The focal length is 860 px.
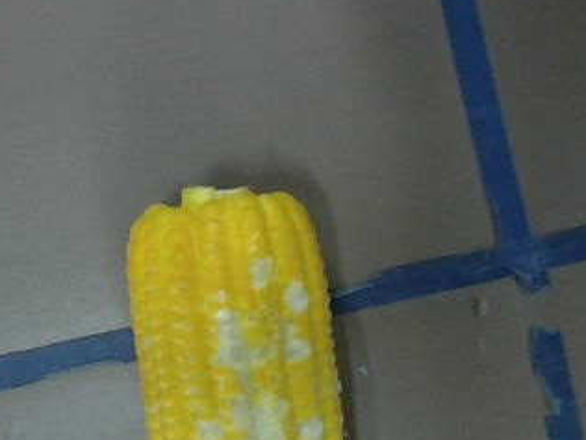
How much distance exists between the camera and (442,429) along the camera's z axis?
23.8 centimetres

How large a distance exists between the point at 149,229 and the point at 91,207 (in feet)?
0.090

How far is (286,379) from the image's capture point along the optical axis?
8.30 inches

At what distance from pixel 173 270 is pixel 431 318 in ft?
0.243

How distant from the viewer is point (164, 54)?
0.235 m

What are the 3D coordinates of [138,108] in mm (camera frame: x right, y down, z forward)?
(-43, -31, 235)

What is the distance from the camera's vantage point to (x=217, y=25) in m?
0.235

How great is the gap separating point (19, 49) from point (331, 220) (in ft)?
0.321

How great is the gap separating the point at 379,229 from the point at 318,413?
0.054 metres

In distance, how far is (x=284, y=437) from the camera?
0.212 metres

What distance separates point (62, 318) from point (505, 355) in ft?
0.402

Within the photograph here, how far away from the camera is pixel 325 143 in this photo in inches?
9.31

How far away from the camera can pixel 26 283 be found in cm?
23.3

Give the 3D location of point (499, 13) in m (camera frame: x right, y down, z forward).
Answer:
(0.055, -0.055, 0.239)

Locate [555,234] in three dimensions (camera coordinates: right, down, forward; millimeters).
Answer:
(71, 4, 239)

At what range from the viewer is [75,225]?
0.234 m

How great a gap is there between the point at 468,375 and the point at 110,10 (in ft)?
0.460

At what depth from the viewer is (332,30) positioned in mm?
237
